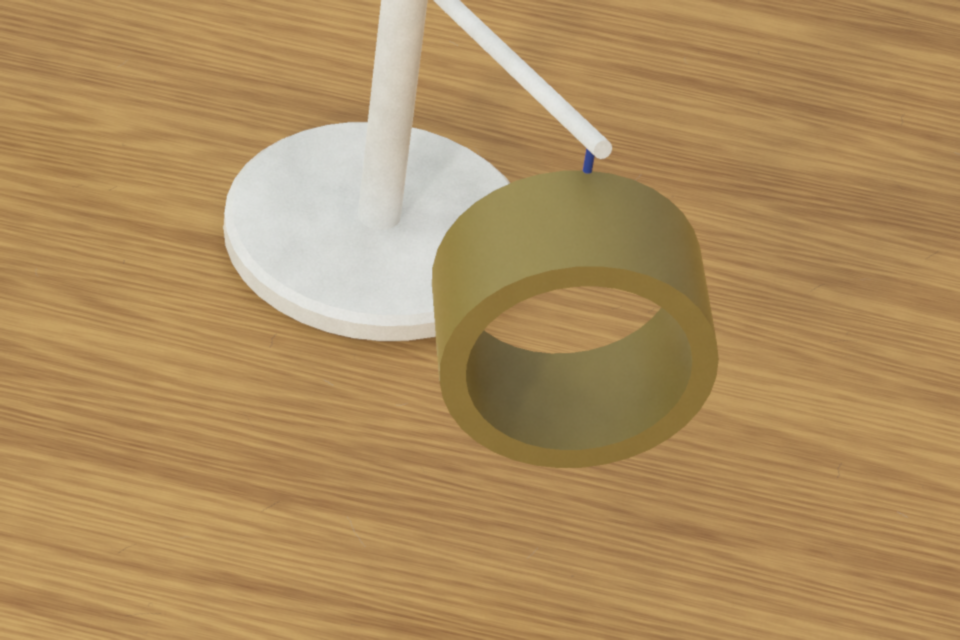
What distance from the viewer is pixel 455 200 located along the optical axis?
1274mm

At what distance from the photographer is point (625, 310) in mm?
1257

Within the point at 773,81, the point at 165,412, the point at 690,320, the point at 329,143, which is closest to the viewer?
the point at 690,320

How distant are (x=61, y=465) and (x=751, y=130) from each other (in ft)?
1.187

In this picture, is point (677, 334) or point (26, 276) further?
point (26, 276)

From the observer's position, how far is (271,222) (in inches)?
49.28

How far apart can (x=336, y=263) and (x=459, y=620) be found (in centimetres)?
18.0

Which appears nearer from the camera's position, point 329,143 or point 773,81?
point 329,143

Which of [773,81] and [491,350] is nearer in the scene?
[491,350]

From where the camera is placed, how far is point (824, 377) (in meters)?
1.241

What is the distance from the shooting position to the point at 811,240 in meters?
1.302

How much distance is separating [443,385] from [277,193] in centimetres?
24.8

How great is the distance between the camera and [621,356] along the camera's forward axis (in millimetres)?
1091

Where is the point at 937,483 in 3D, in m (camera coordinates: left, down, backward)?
(-0.177, 0.063, -1.204)

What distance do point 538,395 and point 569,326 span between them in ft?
0.550

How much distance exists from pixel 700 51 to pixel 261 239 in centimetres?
25.2

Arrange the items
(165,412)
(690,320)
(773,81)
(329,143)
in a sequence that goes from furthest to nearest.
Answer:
(773,81) → (329,143) → (165,412) → (690,320)

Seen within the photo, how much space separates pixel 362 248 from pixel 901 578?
0.254 metres

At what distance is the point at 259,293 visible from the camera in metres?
1.234

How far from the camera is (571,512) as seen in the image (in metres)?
1.171

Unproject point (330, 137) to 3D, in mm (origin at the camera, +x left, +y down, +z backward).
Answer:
(62, -76, -1295)

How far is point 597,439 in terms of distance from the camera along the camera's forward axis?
106.7 cm

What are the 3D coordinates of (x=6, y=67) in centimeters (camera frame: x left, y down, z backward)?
(20.2, -10.8, -132.7)
